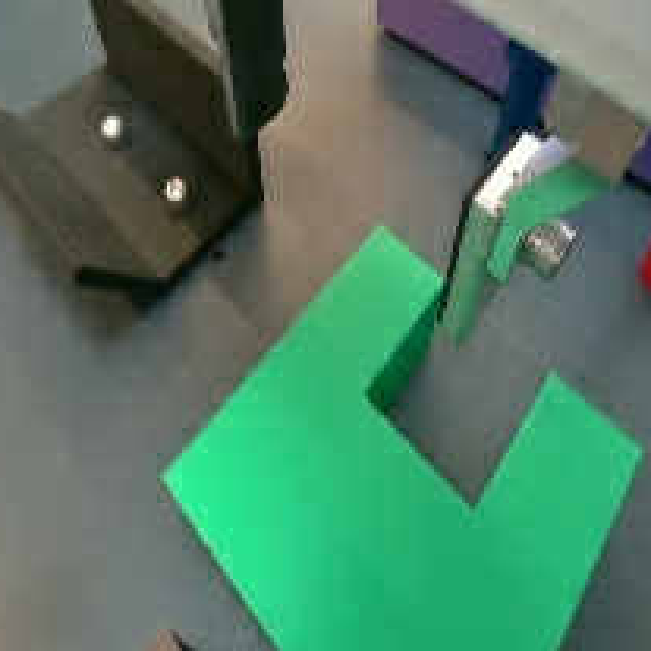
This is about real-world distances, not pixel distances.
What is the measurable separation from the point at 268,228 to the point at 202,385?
0.211 feet

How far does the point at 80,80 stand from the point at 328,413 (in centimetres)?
21.2

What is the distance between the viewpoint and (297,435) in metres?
0.15

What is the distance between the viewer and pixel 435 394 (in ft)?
0.61

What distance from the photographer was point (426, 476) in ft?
0.46

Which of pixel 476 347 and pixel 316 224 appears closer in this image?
pixel 476 347

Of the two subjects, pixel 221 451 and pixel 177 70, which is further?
pixel 177 70

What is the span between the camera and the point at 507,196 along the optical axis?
0.10m

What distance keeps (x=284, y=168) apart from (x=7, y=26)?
0.20m

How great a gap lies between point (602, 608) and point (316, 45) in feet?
0.81

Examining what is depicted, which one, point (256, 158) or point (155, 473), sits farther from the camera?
point (256, 158)

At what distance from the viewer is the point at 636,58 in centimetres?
5.7

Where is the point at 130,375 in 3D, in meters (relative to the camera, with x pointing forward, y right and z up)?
(0.191, -0.076, -0.015)

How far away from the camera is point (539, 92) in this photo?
0.20m

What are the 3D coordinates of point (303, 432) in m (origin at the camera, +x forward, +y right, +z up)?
(0.148, -0.007, -0.024)

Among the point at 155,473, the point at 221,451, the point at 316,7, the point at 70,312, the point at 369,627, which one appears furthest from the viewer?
the point at 316,7

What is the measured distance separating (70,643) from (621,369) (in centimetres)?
20.5

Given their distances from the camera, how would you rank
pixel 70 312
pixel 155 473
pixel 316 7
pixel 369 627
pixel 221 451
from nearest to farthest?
pixel 369 627 → pixel 221 451 → pixel 155 473 → pixel 70 312 → pixel 316 7

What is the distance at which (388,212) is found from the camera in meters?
0.23

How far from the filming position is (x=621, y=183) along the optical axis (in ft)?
0.76

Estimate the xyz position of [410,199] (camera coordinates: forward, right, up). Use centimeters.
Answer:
(22.9, 4.0, 4.4)

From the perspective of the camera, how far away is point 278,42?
6.26 inches

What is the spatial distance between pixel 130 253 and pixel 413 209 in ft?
0.41
